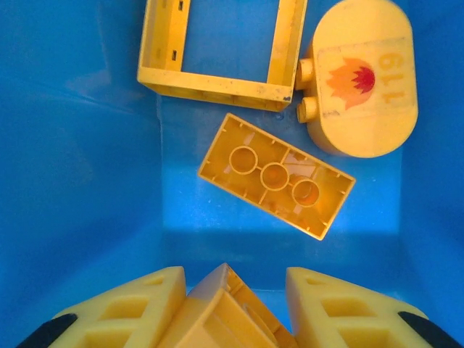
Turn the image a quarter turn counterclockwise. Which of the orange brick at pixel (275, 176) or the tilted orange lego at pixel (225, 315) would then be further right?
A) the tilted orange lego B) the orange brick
A
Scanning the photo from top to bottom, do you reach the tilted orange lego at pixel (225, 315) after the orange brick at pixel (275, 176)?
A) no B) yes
B
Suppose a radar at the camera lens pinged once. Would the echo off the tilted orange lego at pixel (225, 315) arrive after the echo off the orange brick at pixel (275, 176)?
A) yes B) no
B
